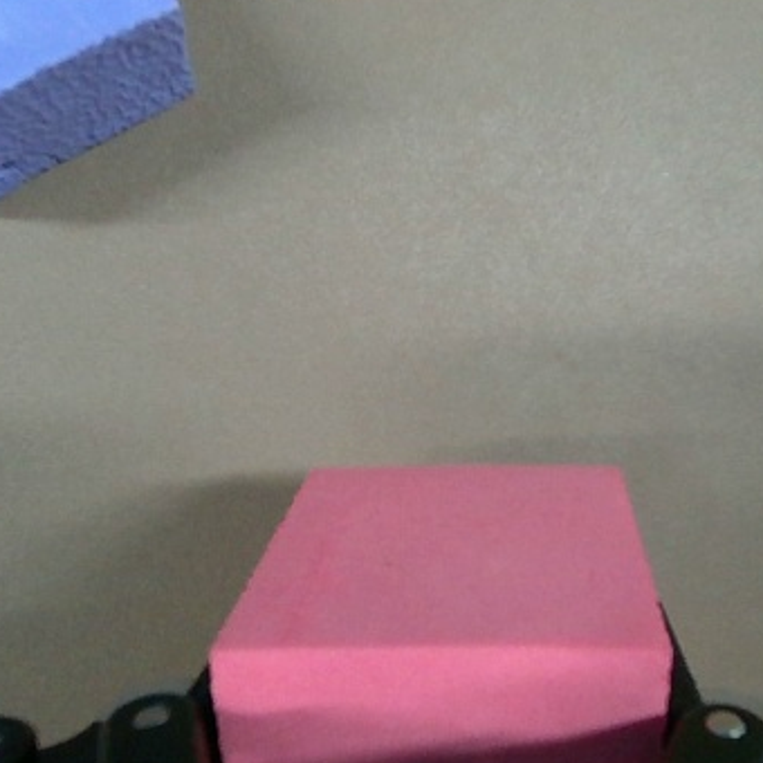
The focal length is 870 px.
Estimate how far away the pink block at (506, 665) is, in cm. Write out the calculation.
True span ~ 6.0 cm
Edges: (212, 665), (669, 665)
Span in pixels = 669 - 212 = 457 px
Depth = focal length * true span / span in pixels = 870 * 6.0 / 457 = 11.4 cm
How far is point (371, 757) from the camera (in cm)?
11.5
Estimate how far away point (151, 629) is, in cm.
21.4
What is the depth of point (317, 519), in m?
0.150
